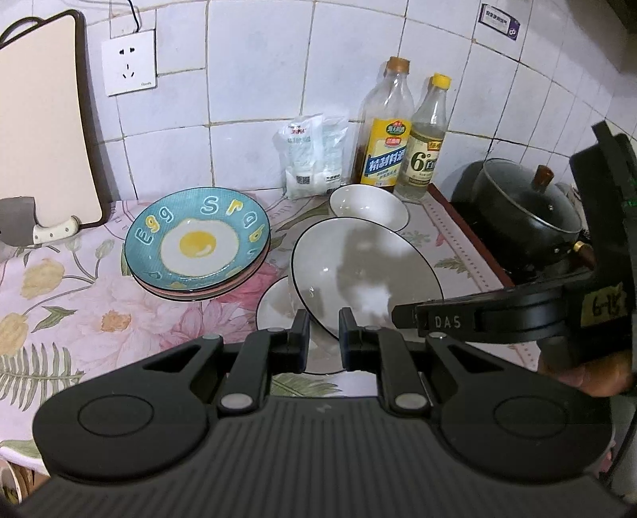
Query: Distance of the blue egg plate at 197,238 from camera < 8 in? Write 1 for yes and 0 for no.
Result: 0
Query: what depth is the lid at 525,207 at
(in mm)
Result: approximately 419 mm
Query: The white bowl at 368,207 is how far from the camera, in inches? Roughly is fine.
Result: approximately 19 in
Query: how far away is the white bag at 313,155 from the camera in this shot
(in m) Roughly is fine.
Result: approximately 0.47 m
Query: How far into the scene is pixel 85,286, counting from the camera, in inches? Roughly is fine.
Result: approximately 13 in
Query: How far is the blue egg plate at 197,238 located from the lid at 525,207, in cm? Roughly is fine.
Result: approximately 53 cm
